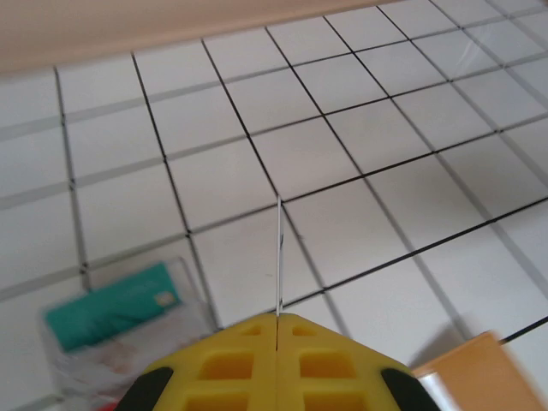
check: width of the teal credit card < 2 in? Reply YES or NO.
YES
